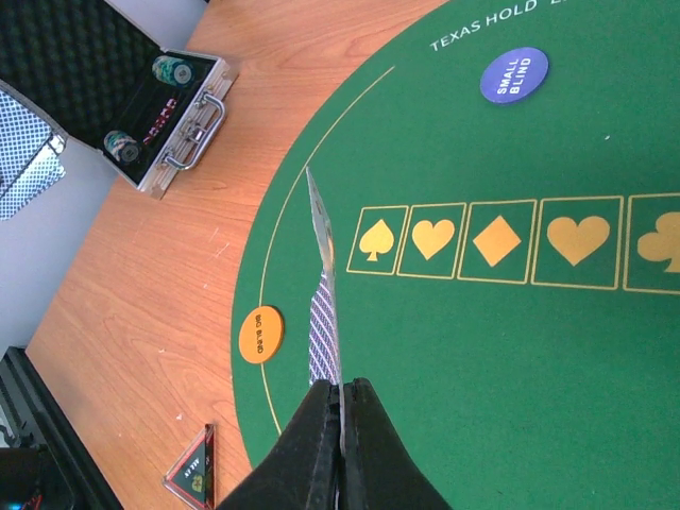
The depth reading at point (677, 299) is 20cm.
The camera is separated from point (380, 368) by 28cm.
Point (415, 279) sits 29cm from the camera.
